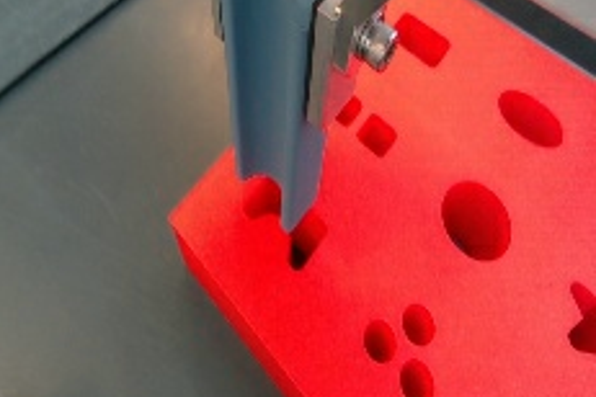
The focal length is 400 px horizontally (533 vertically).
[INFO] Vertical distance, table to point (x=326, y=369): 4.9 cm.
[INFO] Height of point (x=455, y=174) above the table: 4.9 cm.
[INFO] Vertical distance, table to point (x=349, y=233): 4.8 cm.
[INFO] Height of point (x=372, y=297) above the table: 4.9 cm.
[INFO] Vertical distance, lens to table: 24.4 cm.
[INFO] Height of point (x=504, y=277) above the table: 4.8 cm.
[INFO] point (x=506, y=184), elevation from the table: 4.8 cm.
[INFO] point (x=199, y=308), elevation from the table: 0.0 cm.
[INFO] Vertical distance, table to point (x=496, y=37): 4.8 cm.
